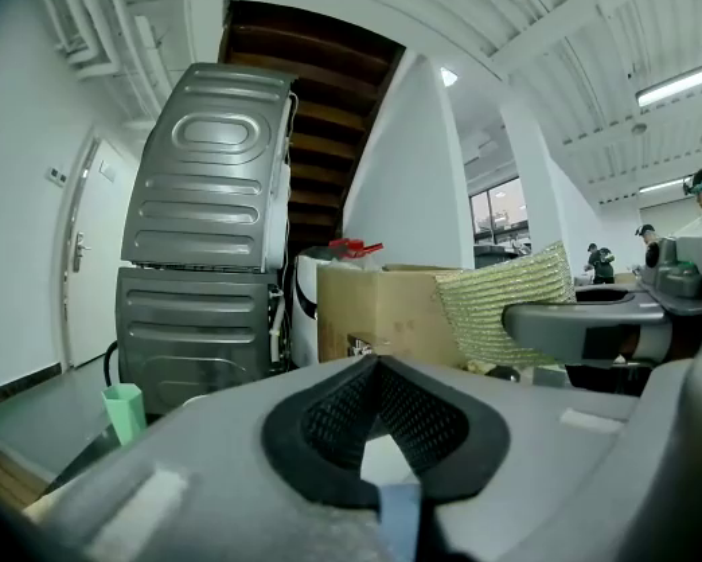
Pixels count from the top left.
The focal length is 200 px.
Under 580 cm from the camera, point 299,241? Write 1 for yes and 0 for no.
1
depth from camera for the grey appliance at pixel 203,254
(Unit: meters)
0.539 m, roughly.
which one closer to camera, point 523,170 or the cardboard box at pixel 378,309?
The cardboard box at pixel 378,309 is closest.
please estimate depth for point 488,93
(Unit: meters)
About 0.997 m from the camera.
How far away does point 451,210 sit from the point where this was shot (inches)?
It's roughly 34.4 in from the lens.
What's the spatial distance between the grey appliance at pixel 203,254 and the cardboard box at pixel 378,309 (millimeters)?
About 523 mm, straight-line.
